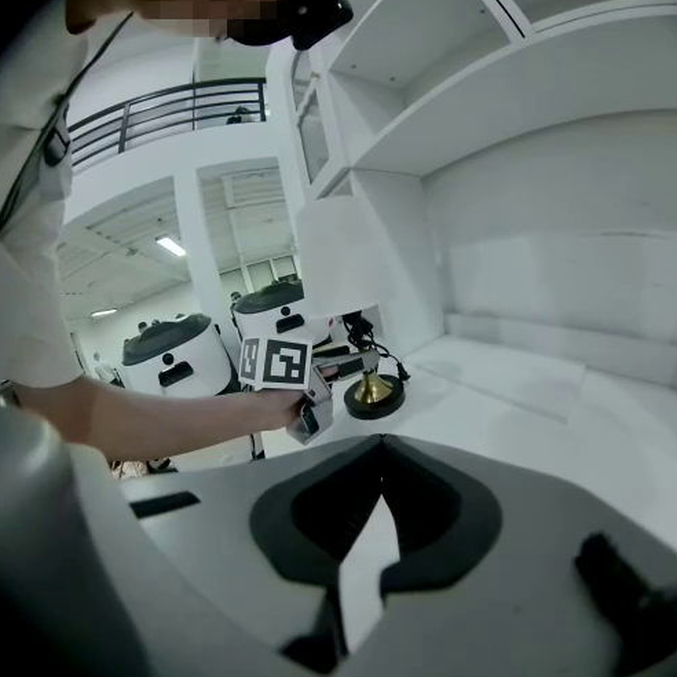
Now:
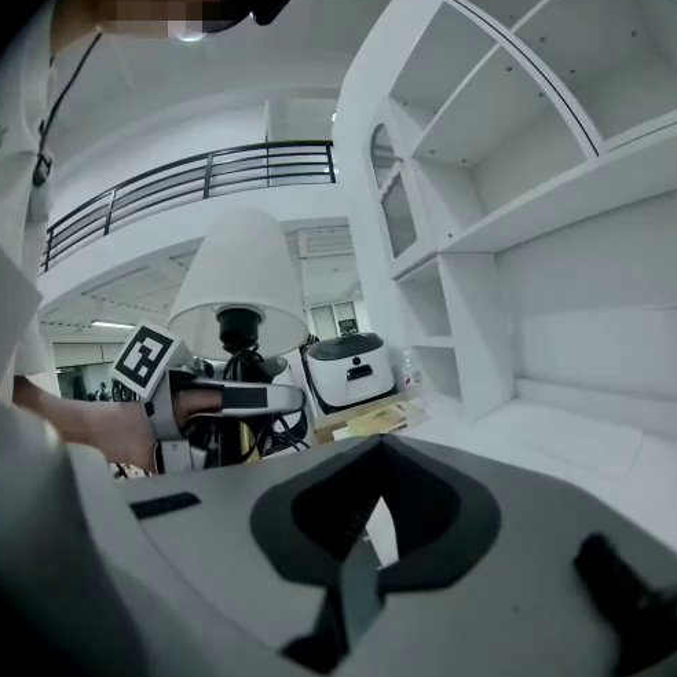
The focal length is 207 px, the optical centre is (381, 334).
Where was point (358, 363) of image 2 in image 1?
[287, 314]
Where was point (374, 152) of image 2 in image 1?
[296, 76]
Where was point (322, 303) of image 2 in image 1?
[259, 259]
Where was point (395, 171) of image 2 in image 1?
[311, 89]
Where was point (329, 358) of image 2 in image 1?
[256, 310]
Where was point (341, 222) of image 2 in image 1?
[271, 163]
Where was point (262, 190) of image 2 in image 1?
[184, 134]
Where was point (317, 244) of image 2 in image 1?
[245, 191]
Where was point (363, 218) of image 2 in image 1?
[293, 156]
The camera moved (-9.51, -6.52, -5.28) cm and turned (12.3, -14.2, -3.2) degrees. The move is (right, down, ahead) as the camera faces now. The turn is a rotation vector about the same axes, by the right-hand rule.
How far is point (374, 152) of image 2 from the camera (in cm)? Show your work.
Match in image 1: (296, 76)
Lens distortion: too large to triangulate
Depth by eye ~ 68.0 cm
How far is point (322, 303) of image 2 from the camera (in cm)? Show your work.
Match in image 1: (259, 259)
Lens distortion: too large to triangulate
Depth by eye ~ 398.9 cm
